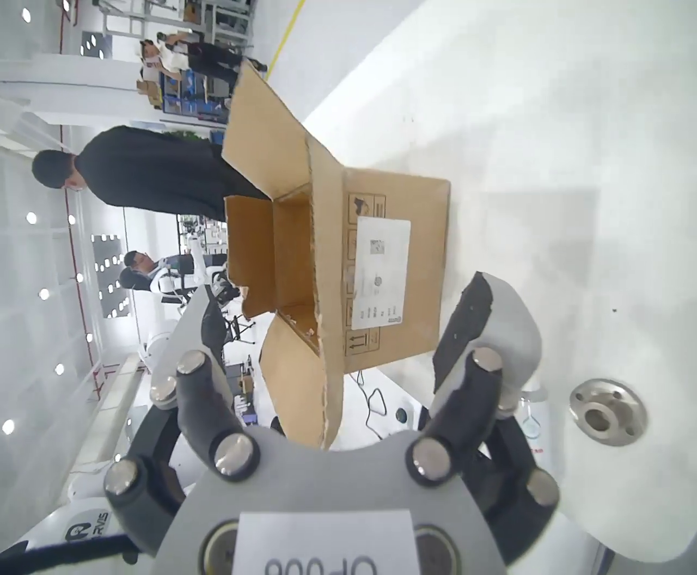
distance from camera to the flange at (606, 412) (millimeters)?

181 mm from the camera.

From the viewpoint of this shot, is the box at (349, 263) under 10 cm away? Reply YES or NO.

NO

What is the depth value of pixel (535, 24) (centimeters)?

The depth is 21.4 cm.

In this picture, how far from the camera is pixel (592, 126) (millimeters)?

192 mm or so.

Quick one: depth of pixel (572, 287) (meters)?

Close to 0.219 m.

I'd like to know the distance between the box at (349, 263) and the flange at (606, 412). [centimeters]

approx 24.6 cm

